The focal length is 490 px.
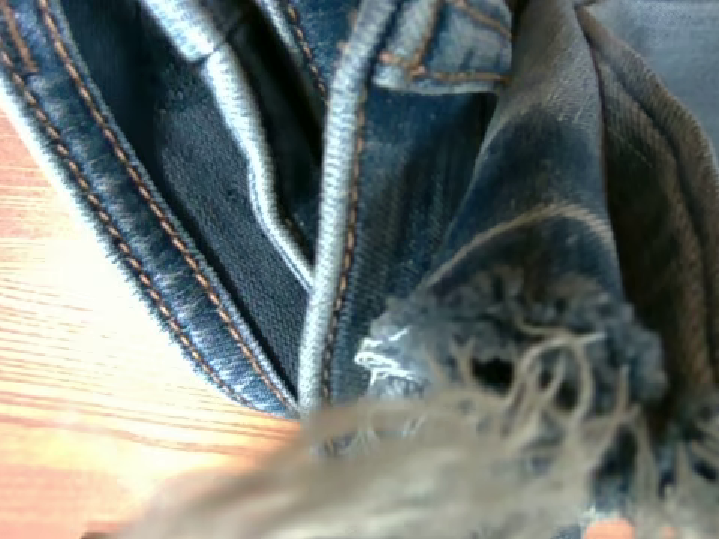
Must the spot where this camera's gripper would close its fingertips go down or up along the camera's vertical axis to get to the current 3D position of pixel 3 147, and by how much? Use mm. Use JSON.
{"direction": "up", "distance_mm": 87}

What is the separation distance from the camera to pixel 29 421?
1.038 ft

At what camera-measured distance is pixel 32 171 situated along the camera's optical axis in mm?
230

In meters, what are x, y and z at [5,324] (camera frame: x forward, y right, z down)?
(0.277, -0.189, 0.029)

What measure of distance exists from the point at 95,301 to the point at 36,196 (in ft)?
0.194

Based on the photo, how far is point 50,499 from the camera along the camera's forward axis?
35.8 cm

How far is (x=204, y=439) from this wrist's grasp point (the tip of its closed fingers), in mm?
260

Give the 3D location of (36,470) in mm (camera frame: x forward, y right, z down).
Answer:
(342, -214, 134)

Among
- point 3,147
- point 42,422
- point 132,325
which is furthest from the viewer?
point 42,422

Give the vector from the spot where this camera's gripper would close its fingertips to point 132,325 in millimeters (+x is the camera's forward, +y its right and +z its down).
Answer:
(178, -129, -4)

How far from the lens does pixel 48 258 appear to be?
0.832 ft

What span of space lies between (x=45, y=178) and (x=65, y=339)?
0.095 metres

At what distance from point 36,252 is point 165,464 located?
164mm

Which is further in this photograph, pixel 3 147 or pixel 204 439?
pixel 204 439

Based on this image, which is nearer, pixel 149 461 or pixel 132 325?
pixel 132 325

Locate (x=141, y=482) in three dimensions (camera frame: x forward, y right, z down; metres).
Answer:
(0.347, -0.149, 0.147)

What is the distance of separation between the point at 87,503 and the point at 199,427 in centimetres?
12.3

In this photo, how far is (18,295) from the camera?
267 millimetres

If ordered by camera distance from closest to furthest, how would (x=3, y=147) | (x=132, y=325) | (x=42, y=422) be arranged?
(x=3, y=147)
(x=132, y=325)
(x=42, y=422)

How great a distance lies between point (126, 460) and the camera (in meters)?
0.334

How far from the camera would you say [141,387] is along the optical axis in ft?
0.975

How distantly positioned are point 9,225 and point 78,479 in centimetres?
19.4

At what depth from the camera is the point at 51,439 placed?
32.5 cm

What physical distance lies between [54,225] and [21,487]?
0.719 feet

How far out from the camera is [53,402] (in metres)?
0.307
